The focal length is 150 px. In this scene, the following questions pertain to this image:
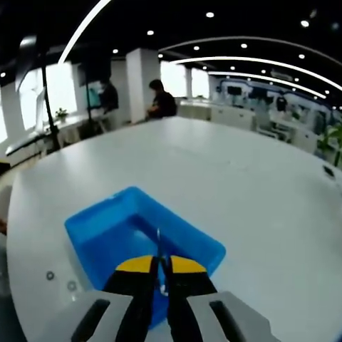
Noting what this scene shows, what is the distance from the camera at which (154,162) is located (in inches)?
17.21

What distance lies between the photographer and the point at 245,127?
7.151ft

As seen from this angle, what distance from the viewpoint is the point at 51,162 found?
0.481m

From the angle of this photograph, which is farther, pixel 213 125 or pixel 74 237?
pixel 213 125

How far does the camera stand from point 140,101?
336.9 cm

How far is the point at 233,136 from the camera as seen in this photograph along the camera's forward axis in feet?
2.275

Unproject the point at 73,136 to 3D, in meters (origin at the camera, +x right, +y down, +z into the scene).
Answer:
(-1.795, -0.679, 2.318)

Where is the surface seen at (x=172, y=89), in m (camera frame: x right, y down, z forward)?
(0.078, -2.778, 4.589)

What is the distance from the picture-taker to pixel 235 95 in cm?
435.3

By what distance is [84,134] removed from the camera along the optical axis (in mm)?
2253

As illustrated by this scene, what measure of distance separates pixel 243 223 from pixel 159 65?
422.1 cm

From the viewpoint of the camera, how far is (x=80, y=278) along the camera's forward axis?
0.135 metres

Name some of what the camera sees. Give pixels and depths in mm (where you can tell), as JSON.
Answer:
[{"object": "tweezers", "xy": [158, 239]}, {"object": "blue container", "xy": [115, 228], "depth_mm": 215}]

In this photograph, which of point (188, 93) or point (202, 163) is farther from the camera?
point (188, 93)

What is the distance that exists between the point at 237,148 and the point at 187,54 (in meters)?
4.671

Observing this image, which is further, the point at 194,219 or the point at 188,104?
the point at 188,104

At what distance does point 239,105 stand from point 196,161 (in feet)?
17.429

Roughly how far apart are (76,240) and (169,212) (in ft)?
0.432
